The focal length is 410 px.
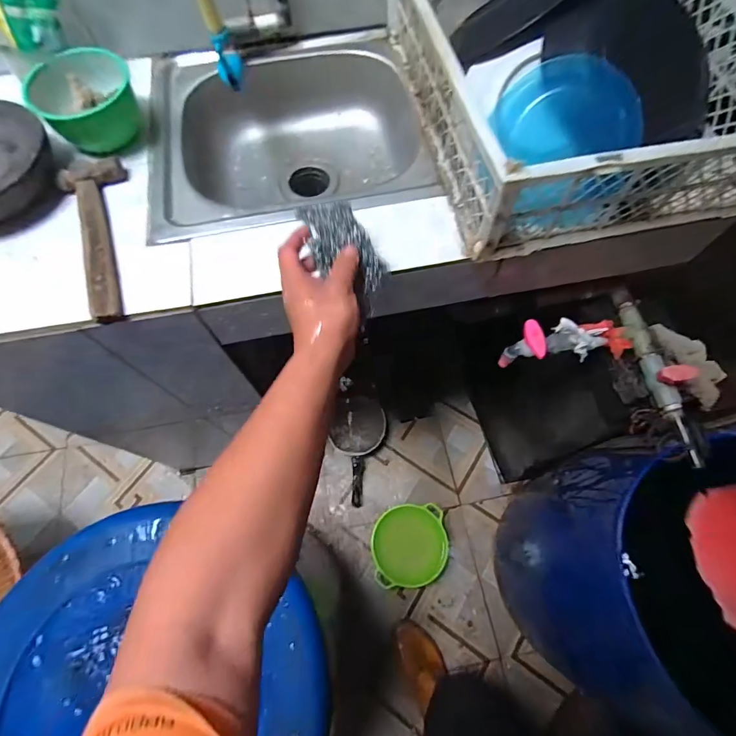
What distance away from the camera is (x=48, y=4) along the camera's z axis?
53.9cm

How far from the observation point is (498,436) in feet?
4.074

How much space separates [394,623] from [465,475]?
0.474m

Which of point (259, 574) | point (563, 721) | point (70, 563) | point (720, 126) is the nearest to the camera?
point (259, 574)

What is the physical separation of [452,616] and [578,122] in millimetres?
1193

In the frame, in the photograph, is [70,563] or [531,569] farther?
[531,569]

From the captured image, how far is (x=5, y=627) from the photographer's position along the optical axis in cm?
61.8

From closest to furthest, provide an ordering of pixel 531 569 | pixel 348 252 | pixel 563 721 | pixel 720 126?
pixel 348 252
pixel 720 126
pixel 531 569
pixel 563 721

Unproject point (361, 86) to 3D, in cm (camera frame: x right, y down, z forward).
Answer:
(-1.1, -50.0, 72.6)

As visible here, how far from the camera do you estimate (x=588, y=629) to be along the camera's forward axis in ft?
2.076

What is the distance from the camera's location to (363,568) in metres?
1.207

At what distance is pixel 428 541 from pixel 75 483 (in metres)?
1.117

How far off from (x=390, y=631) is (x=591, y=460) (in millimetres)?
793

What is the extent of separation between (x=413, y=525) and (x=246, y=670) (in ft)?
3.226

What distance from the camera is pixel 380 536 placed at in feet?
3.839

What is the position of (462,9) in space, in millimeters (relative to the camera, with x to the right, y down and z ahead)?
(158, -598, 680)

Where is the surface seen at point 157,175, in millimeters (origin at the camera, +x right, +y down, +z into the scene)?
(-302, -275, 585)

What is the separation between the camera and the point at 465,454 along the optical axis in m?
1.335

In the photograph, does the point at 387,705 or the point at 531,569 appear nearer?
the point at 531,569

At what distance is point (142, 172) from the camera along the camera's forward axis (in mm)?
587

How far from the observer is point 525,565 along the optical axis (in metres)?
0.782

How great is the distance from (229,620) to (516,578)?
766 mm

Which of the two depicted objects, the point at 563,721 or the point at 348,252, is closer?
the point at 348,252
